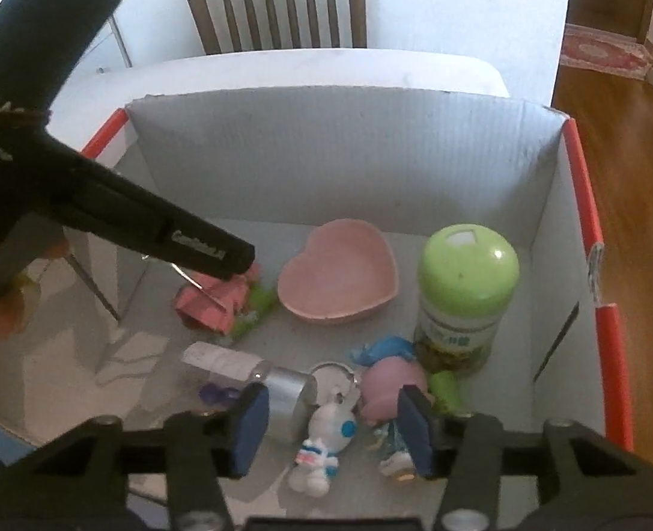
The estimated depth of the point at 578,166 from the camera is 18 cm.
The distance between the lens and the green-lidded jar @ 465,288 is 18 cm.
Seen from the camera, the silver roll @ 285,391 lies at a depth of 20 cm.
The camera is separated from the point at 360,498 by 20 cm.
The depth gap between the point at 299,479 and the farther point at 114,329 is 8 cm.
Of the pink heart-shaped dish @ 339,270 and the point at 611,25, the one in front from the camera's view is the pink heart-shaped dish @ 339,270.
